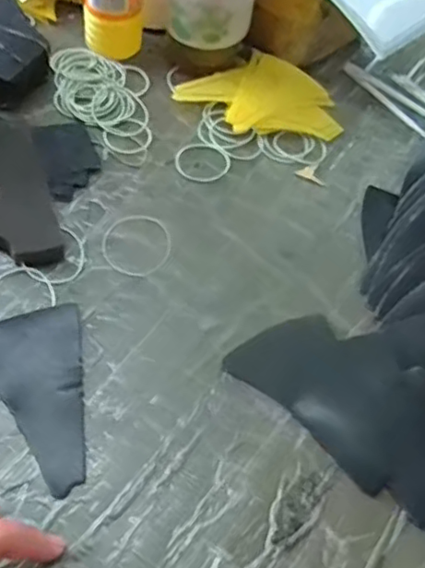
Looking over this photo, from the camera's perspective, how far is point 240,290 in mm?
457

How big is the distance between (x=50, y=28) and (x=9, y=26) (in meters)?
0.063

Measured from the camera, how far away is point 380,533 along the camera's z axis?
38.4 cm

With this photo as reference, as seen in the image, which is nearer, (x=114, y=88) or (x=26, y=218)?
(x=26, y=218)

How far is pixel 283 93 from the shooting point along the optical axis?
0.564m

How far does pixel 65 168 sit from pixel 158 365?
0.591 feet

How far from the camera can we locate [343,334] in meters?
0.451

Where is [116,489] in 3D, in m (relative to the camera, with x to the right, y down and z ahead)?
(-0.058, 0.124, 0.377)

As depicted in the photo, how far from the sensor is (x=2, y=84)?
53.2 cm

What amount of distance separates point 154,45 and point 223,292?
285 millimetres

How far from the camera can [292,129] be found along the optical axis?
549 millimetres

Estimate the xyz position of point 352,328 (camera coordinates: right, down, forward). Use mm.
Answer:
(101, 32, 454)

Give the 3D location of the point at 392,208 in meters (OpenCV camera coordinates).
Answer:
(0.147, -0.062, 0.513)

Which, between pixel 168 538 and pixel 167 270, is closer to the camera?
pixel 168 538

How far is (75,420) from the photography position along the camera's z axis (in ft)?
1.297

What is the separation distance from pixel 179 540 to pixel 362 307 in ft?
0.686

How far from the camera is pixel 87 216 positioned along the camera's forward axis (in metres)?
0.480

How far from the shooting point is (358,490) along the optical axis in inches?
15.61

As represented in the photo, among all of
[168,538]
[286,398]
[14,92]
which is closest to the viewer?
[168,538]

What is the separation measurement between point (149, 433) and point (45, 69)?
1.123 ft

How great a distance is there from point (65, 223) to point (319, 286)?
19.9cm

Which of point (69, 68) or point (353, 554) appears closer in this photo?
point (353, 554)

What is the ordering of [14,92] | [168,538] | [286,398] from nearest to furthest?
[168,538]
[286,398]
[14,92]
